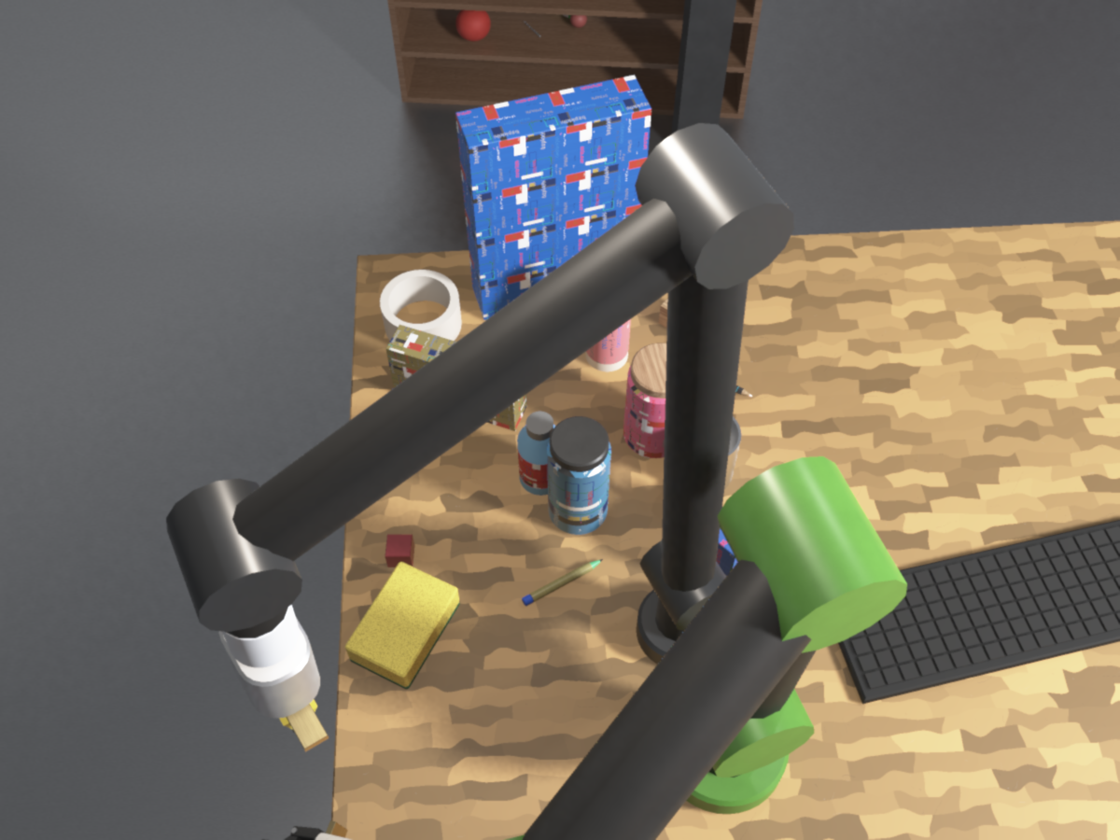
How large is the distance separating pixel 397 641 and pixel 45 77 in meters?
2.30

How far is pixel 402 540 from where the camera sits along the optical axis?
130.3cm

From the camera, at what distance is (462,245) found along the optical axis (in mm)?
2630

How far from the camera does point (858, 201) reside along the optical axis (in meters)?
2.70

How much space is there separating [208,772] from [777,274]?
4.079 feet

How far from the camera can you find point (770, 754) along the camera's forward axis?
1.06 meters

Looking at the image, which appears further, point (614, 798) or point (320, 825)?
point (320, 825)

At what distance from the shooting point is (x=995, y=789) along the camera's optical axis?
3.871 ft

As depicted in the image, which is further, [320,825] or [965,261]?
[320,825]

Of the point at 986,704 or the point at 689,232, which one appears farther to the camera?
the point at 986,704

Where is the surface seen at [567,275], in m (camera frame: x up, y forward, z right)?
(0.086, 0.706, 0.004)

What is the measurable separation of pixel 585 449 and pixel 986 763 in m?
0.51

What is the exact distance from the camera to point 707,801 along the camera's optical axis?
3.747 feet

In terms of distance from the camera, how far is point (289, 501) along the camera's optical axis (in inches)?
28.95

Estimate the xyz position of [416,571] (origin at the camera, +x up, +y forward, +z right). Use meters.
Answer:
(-0.162, 1.272, -0.153)

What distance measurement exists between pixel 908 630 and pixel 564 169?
0.62 m

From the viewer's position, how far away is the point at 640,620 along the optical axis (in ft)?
4.08
